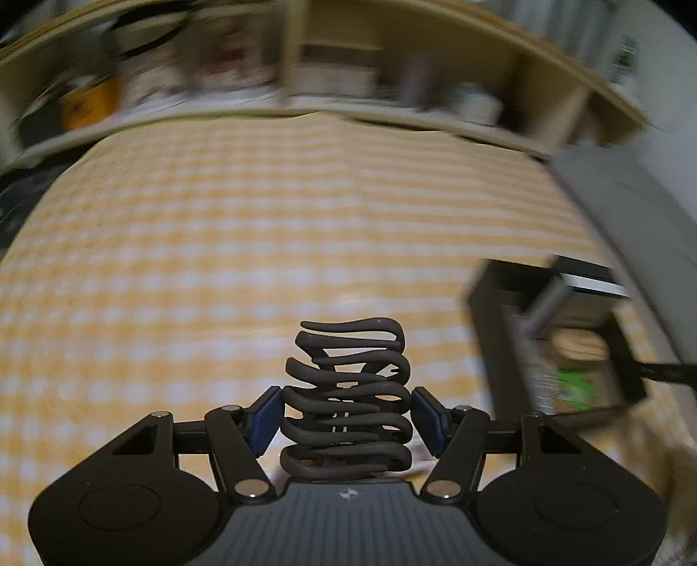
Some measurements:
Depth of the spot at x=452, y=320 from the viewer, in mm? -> The range from the camera to the spot at x=452, y=320 is 331 mm.
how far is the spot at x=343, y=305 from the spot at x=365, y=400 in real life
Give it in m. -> As the crow flies, the spot at x=365, y=400 to the spot at x=343, y=305 is 0.183 m.
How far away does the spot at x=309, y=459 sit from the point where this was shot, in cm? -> Looking through the camera, the spot at x=309, y=459 is about 12.7 cm away.
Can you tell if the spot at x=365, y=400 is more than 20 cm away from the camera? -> nope
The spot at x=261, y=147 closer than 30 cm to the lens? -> nope
